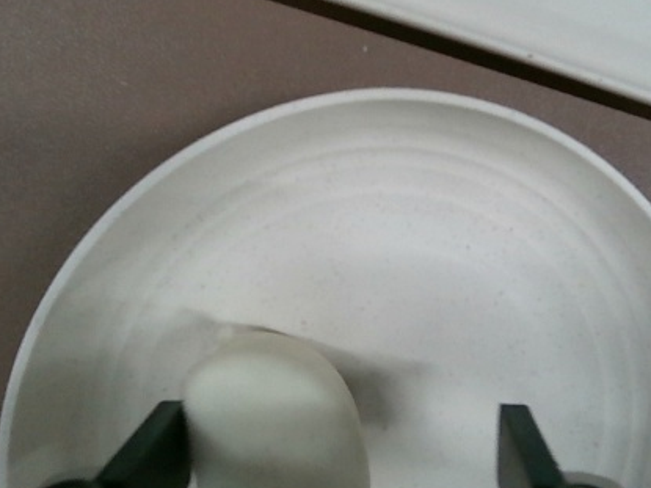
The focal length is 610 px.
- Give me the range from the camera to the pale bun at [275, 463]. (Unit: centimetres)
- 14.4 centimetres
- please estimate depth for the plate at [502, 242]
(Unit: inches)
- 6.9 inches
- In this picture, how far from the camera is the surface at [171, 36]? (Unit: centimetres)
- 17.0 centimetres
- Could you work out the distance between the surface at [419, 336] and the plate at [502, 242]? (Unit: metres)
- 0.037 metres
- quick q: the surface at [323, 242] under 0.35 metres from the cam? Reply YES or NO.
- YES
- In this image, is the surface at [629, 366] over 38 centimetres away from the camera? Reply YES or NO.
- NO
